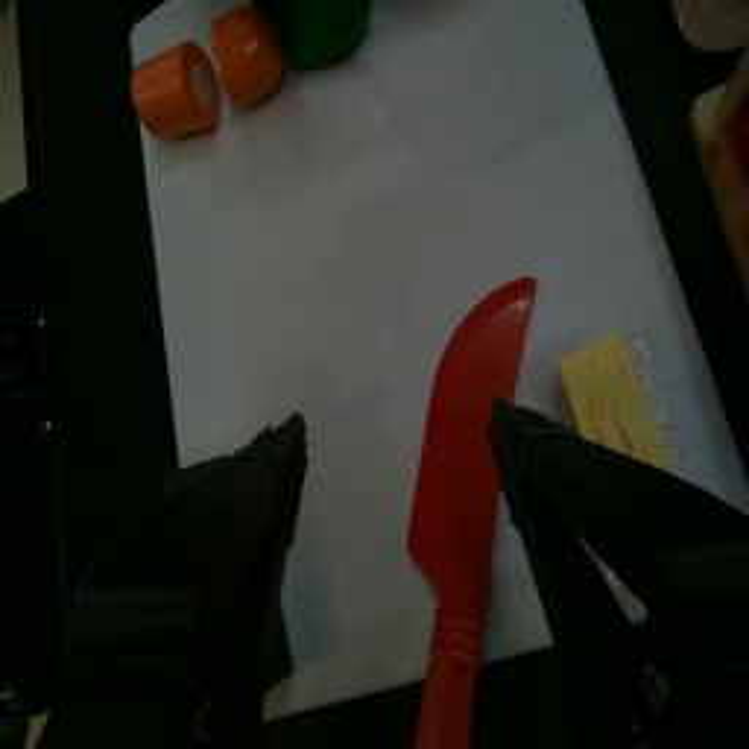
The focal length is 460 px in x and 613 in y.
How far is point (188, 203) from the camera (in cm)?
30.1
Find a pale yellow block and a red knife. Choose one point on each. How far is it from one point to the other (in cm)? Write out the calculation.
Pale yellow block: pixel (618, 396), depth ≈ 17.7 cm
Red knife: pixel (460, 498), depth ≈ 21.6 cm
Difference in the image plane ≈ 6.5 cm
Depth difference = 21.6 - 17.7 = 3.9 cm
Straight-line distance = sqrt(difference in the image plane^2 + depth difference^2) = sqrt(6.5^2 + 3.9^2) = 7.6 cm
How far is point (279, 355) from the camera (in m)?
0.27
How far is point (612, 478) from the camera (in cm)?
9.3
